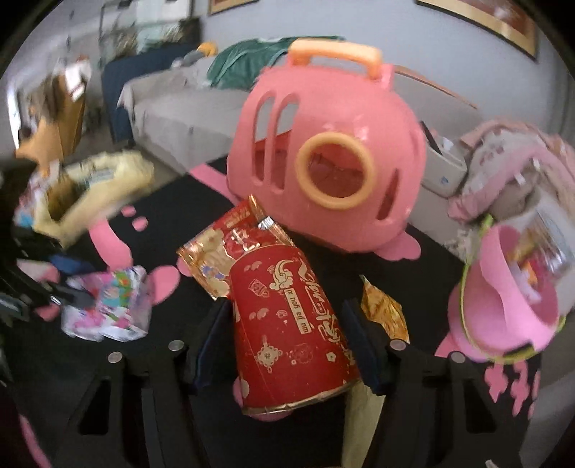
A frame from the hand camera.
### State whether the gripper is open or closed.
The gripper is open, with its black fingers spread apart.

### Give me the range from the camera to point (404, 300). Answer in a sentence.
It's roughly 176 mm from the lens.

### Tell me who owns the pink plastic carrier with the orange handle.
I can't tell from the photo who owns the pink carrier.

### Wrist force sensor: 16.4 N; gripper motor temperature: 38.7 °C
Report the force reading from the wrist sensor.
The wrist force sensor reads 16.4 N.

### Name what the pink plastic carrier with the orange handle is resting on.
A black cloth with pink markings.

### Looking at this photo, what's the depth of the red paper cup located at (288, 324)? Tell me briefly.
95 mm from the camera.

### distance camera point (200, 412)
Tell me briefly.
109 mm, roughly.

